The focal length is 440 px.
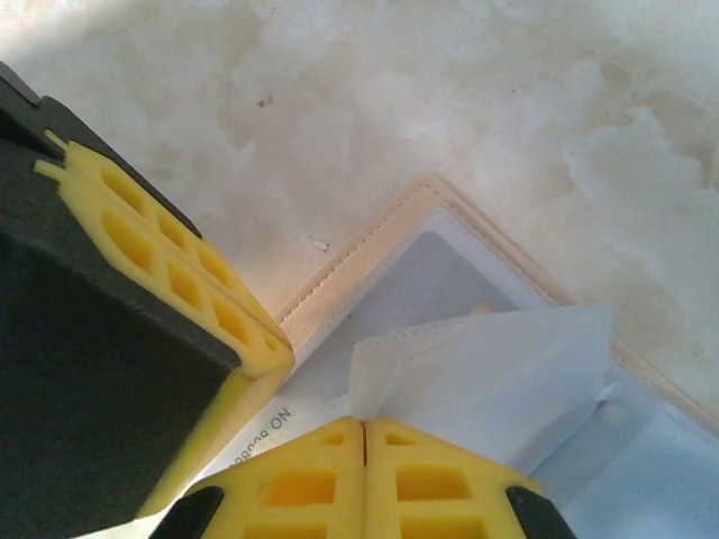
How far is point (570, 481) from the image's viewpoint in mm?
108

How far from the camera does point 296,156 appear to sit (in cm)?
14.7

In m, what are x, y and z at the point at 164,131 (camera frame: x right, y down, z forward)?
(-0.071, -0.052, 0.160)

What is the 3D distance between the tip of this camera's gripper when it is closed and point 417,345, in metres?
0.036

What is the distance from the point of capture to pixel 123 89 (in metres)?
0.169

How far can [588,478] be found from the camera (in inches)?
4.21

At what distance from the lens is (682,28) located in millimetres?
130

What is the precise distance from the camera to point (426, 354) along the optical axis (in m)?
0.120

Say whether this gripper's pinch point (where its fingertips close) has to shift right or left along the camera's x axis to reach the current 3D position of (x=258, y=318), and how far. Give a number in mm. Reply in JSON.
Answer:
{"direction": "left", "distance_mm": 23}

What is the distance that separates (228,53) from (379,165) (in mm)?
76

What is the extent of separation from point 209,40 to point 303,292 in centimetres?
10.6

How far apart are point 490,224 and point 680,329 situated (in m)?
0.055

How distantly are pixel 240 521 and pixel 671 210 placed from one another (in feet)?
0.421

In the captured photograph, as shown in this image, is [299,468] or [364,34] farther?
[364,34]

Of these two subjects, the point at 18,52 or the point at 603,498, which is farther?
the point at 18,52

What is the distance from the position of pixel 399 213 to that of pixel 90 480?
100 millimetres

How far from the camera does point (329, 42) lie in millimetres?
155

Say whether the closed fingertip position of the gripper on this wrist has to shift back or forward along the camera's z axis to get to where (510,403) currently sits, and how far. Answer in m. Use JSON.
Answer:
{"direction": "forward", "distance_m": 0.020}

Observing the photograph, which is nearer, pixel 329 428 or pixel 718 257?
pixel 329 428

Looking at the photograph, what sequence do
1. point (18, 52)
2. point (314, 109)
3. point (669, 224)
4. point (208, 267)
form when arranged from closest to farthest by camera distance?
point (208, 267) → point (669, 224) → point (314, 109) → point (18, 52)

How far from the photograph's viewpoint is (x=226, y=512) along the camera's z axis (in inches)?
2.28

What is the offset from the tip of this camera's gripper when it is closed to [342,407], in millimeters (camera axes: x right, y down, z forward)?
(-6, 2, 32)

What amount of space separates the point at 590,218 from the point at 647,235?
1.5 centimetres

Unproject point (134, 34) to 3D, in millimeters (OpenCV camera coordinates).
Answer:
(-90, -96, 174)

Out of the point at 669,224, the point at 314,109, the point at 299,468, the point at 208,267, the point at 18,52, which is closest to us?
the point at 299,468

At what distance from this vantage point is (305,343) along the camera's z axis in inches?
5.19

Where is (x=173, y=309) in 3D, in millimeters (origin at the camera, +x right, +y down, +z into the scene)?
(-27, 5, 63)
